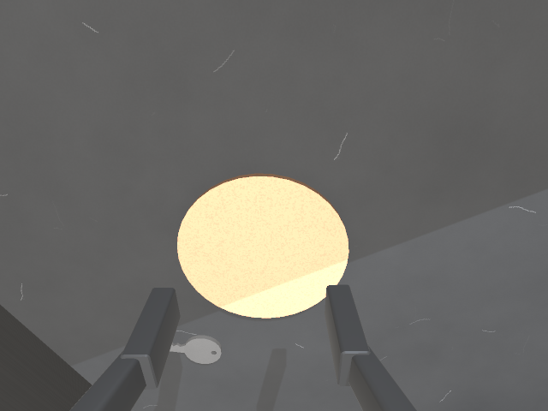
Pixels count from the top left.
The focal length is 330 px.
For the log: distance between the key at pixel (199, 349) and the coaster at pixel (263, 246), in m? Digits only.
0.101
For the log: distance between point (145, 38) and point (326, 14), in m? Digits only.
0.080
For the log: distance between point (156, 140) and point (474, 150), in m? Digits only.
0.163
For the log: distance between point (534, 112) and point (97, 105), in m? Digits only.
0.212
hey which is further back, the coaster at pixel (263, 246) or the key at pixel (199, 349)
key
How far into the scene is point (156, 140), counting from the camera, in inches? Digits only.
6.7
